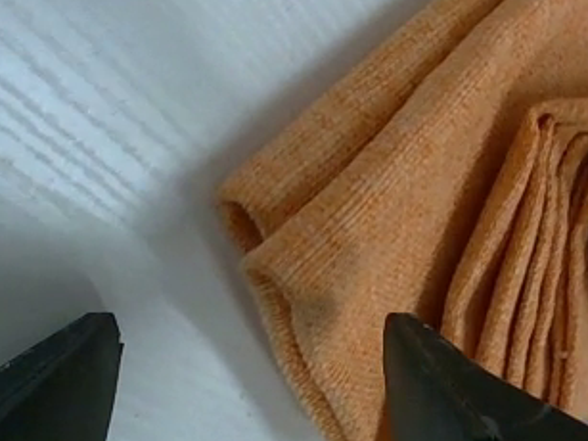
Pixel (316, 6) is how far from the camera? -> It's 17.1 centimetres away.
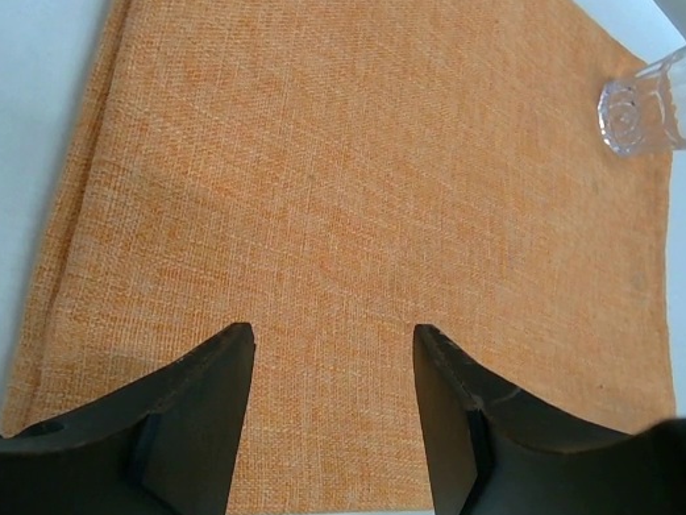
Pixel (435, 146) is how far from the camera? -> It's 29.7 centimetres away.
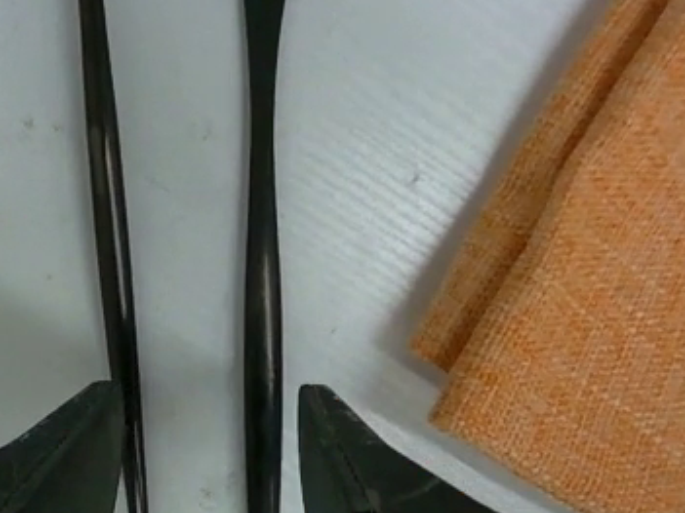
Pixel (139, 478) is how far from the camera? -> It's 17.2 centimetres away.
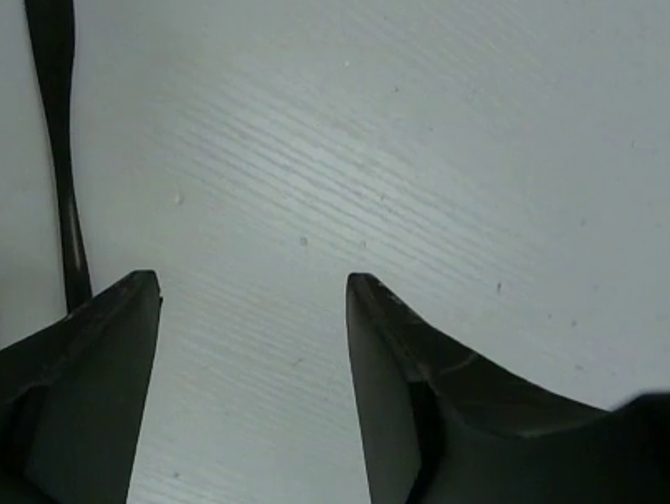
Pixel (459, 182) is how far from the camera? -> It's 25.9 centimetres away.
